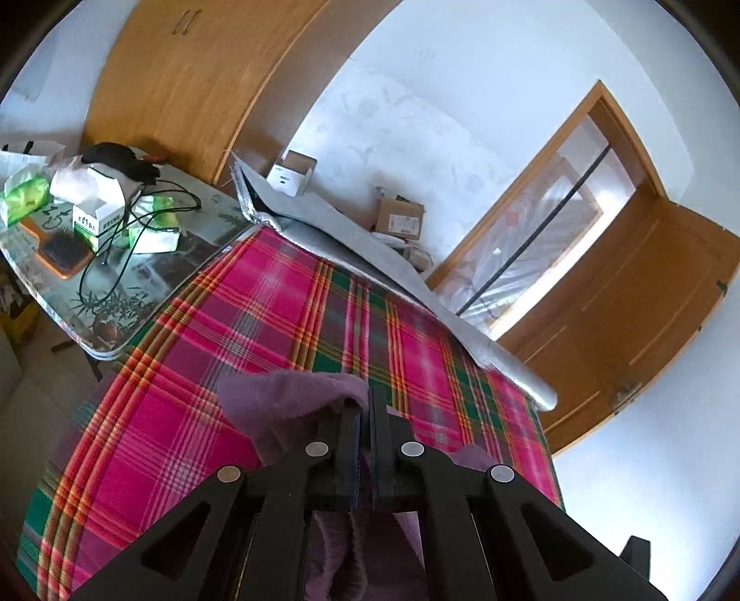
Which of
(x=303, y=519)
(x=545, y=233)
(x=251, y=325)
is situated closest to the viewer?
(x=303, y=519)

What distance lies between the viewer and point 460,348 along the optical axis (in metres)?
0.60

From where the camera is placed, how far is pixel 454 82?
0.88 metres

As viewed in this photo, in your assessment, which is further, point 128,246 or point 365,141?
point 365,141

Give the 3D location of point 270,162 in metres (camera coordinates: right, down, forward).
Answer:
(-0.434, -0.689, 1.077)

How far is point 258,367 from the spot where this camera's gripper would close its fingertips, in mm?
183

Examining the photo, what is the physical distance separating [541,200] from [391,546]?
1847 mm

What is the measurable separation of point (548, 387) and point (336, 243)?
0.66 meters

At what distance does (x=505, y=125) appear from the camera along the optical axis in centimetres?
97.1

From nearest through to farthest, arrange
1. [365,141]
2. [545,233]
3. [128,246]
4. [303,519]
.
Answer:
1. [303,519]
2. [128,246]
3. [365,141]
4. [545,233]

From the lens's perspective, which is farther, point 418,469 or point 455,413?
point 455,413

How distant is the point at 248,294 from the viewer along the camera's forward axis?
33.4cm

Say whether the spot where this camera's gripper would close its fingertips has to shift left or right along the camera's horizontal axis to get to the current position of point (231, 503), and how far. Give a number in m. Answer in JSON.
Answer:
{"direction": "left", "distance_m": 0.033}

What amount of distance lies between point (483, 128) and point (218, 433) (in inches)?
54.94

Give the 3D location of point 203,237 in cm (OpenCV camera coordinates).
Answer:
(-36.1, -17.7, 53.2)

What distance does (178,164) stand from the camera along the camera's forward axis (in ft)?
2.13

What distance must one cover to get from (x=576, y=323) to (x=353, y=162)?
58.25 inches

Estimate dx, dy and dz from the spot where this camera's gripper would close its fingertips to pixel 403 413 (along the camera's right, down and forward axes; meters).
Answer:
(0.045, 0.087, 0.222)

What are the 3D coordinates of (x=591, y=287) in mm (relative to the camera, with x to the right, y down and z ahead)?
(1342, -186, 1329)

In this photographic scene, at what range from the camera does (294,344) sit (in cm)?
32.7

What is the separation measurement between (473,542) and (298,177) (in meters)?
1.29

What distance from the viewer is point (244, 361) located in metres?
0.27

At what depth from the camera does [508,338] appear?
6.158 feet

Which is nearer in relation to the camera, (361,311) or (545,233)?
(361,311)

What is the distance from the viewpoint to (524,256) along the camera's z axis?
64.03 inches

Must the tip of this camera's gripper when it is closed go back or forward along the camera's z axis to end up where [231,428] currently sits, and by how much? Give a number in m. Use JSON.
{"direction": "forward", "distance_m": 0.081}

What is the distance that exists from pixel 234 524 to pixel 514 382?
0.70 m
